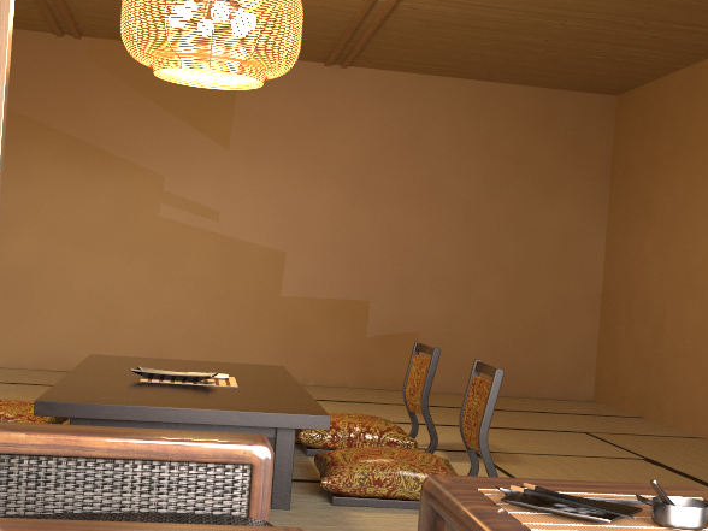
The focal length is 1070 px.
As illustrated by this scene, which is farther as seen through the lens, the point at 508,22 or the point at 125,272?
the point at 125,272

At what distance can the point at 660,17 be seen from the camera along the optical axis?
6227 mm

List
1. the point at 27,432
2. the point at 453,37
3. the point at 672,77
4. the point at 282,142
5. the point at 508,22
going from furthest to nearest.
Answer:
the point at 282,142 > the point at 672,77 > the point at 453,37 > the point at 508,22 > the point at 27,432

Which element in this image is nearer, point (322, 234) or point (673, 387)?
point (673, 387)

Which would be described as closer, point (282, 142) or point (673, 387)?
point (673, 387)

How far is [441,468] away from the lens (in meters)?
4.04

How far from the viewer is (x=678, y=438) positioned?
21.7 feet

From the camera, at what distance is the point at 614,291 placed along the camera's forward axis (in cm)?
839

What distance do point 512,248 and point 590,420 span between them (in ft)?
5.90

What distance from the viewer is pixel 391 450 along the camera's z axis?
4.26m

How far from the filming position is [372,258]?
27.5 feet

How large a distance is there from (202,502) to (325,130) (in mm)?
6602

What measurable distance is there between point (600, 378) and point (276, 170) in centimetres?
307

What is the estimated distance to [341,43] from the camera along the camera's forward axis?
7.51 m

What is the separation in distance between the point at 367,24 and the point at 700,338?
2.98 meters

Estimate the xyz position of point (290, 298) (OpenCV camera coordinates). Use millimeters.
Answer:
(-489, 254, 8287)

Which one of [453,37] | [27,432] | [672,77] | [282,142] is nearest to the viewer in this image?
[27,432]

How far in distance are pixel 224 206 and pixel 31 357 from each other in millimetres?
1819

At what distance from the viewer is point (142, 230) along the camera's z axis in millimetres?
8122

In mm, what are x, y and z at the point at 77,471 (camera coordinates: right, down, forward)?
(-481, 359, 1862)

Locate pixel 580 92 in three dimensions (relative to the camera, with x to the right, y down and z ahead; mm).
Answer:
(1837, -1401, 8641)

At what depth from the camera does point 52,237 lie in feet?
26.3

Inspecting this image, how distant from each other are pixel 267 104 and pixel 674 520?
23.0 feet
